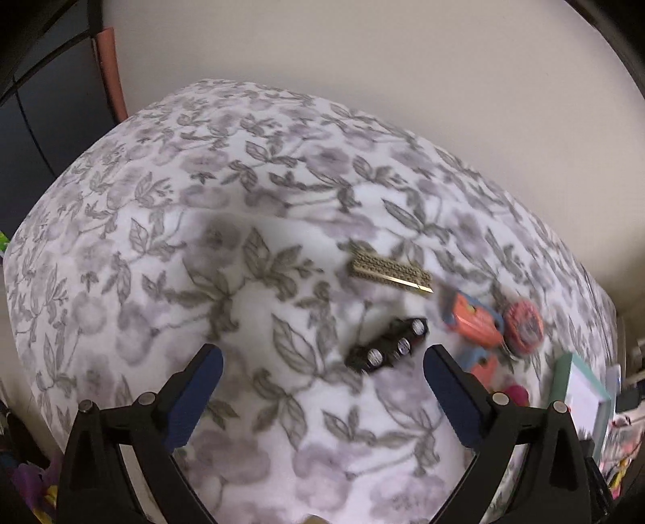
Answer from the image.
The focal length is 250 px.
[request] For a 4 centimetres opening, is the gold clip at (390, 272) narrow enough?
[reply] yes
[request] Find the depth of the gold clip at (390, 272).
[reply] The camera is 22.2 centimetres from the gold clip at (390, 272).
